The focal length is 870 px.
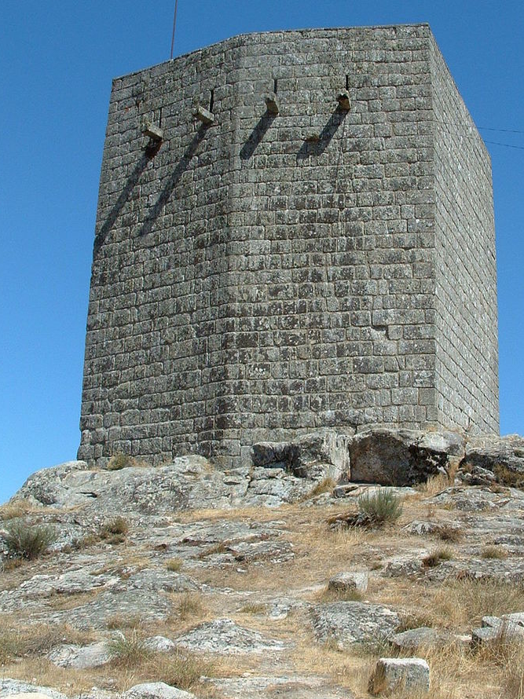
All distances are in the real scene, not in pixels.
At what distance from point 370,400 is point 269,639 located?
6.32 meters

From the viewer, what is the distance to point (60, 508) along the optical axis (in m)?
11.8

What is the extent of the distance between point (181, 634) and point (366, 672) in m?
1.59

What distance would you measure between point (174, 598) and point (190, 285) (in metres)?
6.91

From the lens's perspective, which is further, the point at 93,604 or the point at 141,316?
the point at 141,316

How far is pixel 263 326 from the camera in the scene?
12.8m

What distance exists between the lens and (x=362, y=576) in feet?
23.9

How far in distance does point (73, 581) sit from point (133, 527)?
225cm

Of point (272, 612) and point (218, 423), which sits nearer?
point (272, 612)

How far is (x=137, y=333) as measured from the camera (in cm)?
1405

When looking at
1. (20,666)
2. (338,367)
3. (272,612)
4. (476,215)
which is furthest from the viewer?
(476,215)

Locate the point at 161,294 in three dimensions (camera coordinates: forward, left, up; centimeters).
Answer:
(1390, 159, 88)

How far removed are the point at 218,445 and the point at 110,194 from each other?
16.9ft

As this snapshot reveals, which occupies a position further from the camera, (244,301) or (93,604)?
(244,301)

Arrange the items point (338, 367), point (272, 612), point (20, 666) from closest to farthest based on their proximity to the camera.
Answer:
point (20, 666) → point (272, 612) → point (338, 367)

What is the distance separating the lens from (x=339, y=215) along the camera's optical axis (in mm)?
12960

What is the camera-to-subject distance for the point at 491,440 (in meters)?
11.5

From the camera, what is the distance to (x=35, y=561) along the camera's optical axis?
9.43 metres

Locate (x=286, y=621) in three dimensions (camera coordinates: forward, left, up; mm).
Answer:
(6659, -185, -2058)

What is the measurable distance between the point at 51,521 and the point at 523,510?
537 centimetres

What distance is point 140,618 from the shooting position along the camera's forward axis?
6.65 metres

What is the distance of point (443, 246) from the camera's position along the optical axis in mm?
13071

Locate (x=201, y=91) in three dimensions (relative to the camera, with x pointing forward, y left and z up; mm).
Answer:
(14304, 993, 4240)
